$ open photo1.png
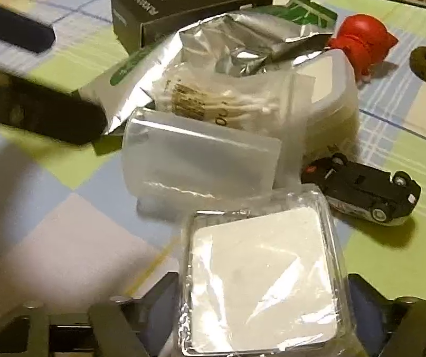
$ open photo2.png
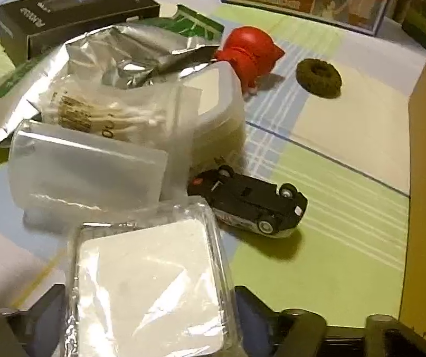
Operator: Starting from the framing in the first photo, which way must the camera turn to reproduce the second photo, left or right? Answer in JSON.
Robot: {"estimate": "right"}
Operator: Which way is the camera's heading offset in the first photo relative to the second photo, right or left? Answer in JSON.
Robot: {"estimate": "left"}
